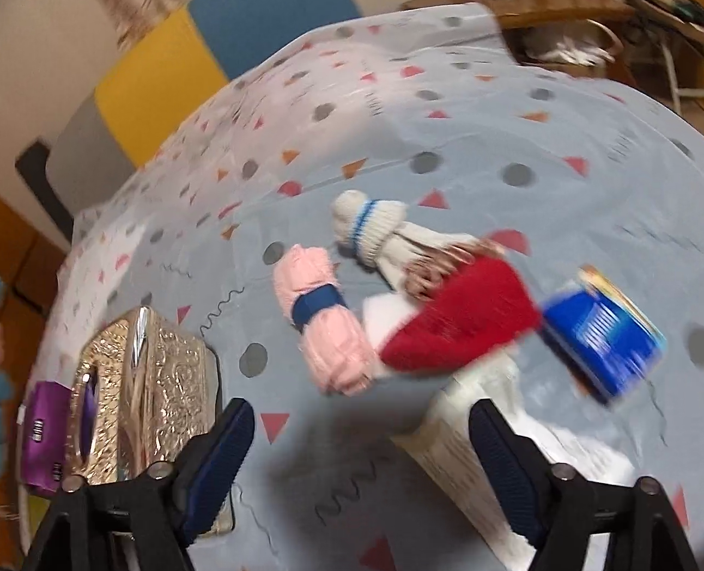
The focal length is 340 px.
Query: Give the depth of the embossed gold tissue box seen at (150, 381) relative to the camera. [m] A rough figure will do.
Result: 0.20 m
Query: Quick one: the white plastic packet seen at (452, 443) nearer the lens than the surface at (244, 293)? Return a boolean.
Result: true
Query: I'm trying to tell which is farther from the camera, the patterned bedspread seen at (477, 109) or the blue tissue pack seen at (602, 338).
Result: the patterned bedspread
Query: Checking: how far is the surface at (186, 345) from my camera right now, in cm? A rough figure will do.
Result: 25 cm
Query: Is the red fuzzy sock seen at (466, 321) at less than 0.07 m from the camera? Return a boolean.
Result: false
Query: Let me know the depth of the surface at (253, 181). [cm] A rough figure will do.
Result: 44 cm
